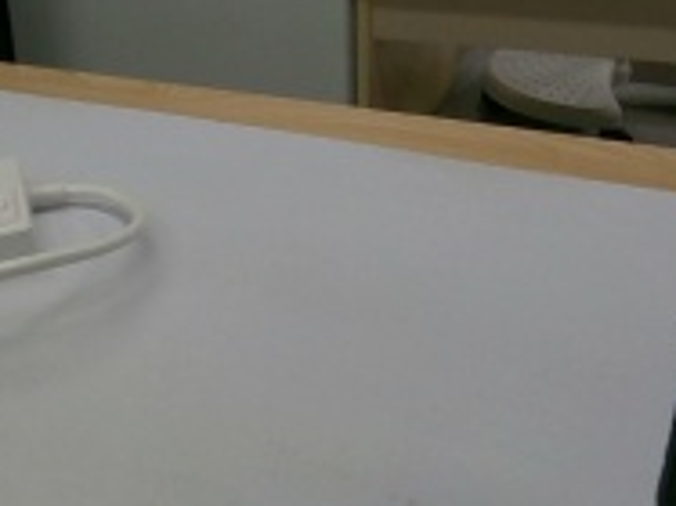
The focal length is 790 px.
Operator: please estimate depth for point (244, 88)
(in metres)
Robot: Approx. 1.733 m
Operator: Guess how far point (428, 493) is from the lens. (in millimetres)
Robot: Approx. 250 mm
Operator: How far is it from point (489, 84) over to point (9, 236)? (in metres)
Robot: Approx. 1.764 m
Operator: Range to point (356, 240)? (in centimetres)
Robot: Approx. 38.3 cm
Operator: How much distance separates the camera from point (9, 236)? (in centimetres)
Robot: Approx. 34.9 cm
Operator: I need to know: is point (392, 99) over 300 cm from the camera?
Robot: No
